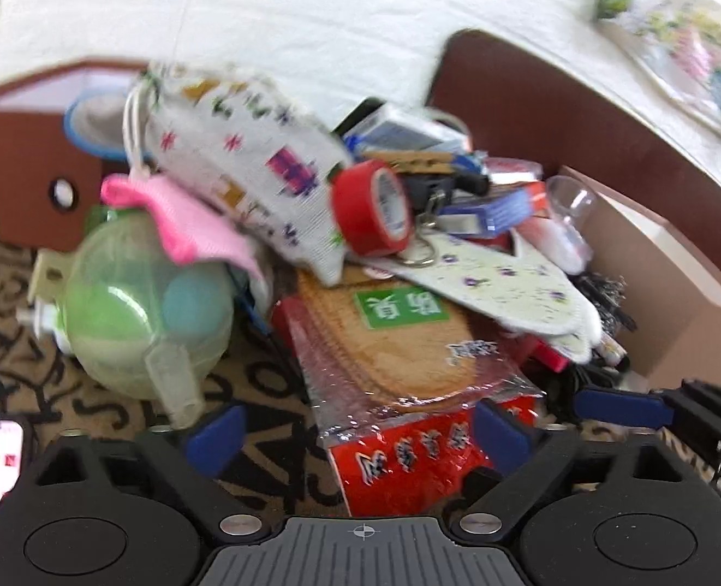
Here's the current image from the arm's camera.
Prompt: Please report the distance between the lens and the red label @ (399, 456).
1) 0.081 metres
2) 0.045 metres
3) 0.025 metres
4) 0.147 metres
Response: 4

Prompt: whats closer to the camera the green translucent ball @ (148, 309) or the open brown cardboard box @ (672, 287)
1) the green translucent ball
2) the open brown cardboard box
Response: 1

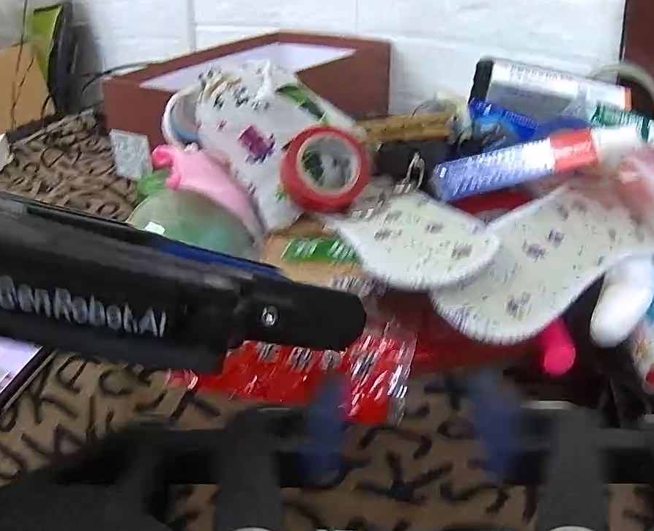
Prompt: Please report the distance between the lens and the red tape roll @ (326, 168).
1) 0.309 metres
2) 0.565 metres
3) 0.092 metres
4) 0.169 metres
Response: 1

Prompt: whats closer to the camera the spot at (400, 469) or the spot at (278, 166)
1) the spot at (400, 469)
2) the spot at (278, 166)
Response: 1

